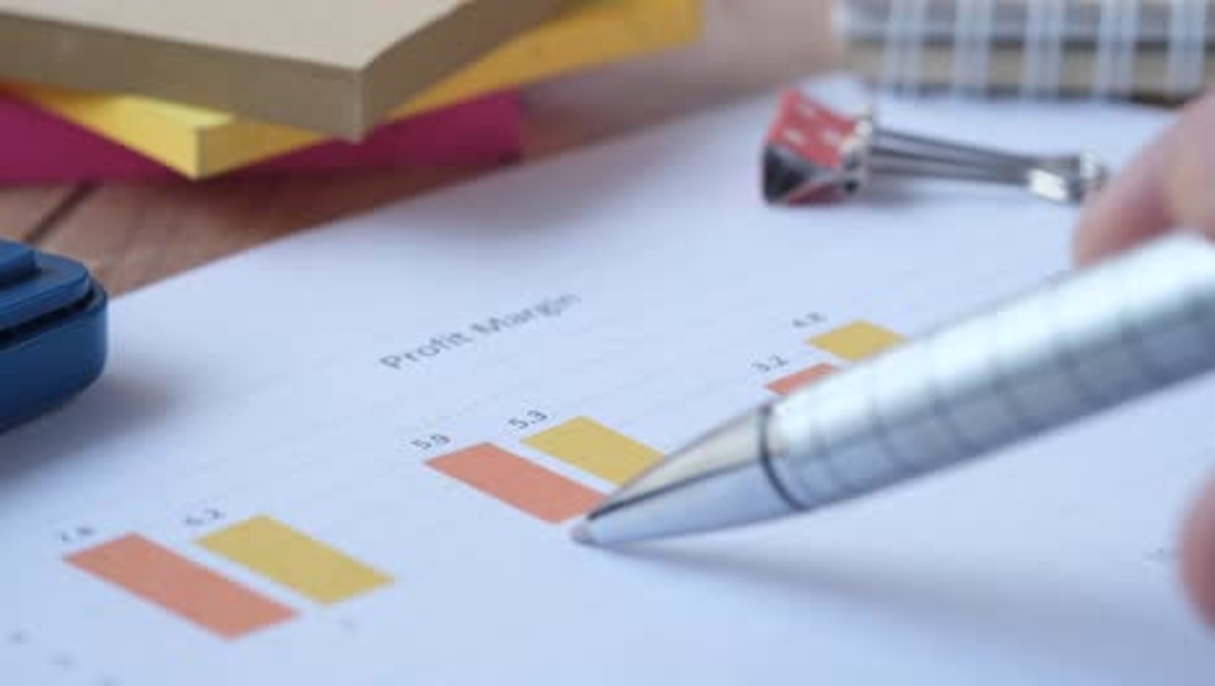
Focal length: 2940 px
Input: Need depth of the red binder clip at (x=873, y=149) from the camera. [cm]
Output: About 30.9 centimetres from the camera.
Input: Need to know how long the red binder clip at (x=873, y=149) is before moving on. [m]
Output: close to 0.036 metres
